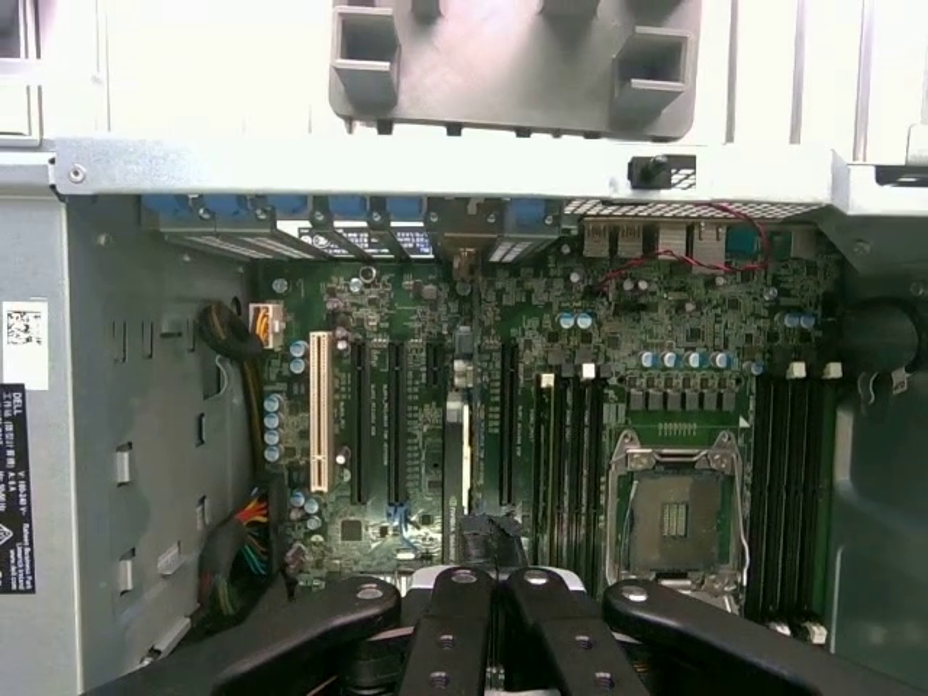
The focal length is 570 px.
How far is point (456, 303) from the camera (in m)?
0.31
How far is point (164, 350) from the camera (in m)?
0.22
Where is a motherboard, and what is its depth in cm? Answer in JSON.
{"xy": [566, 390], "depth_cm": 31.4}
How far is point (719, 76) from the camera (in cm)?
32.9
